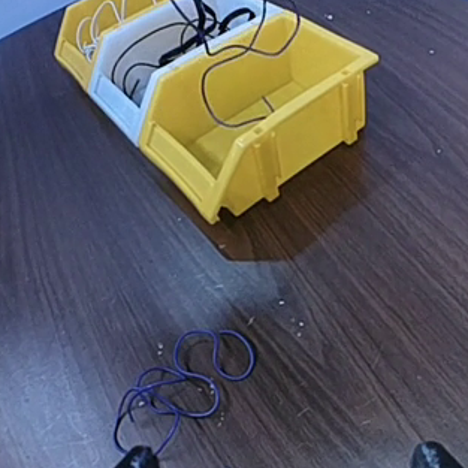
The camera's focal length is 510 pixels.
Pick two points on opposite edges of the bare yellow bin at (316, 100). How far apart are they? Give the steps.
Actual size ≈ 18.5 cm
Edges: (166, 174), (349, 42)
Size in pixels = sqrt((349 - 166)^2 + (174 - 42)^2) = 226 px
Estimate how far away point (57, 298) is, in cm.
37.2
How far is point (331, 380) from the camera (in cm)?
30.8
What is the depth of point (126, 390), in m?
0.32
